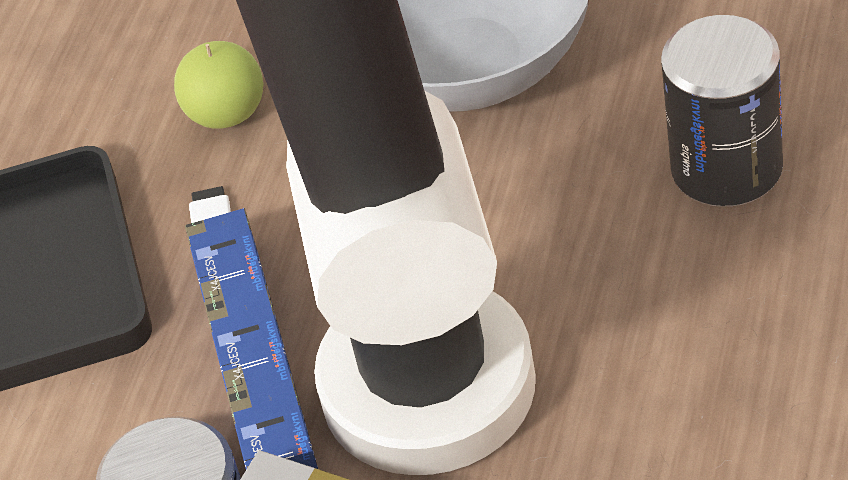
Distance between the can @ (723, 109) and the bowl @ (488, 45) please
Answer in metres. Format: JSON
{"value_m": 0.25}

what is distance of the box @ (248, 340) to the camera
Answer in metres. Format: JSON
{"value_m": 1.43}

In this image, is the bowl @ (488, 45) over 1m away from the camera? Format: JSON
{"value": true}

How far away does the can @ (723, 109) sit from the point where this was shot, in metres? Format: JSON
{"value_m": 1.42}

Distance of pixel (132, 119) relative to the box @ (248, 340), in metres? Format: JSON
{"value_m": 0.27}

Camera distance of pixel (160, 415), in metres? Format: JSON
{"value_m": 1.45}

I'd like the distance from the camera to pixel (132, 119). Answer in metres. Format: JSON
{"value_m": 1.63}

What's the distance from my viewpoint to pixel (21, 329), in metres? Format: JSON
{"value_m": 1.51}

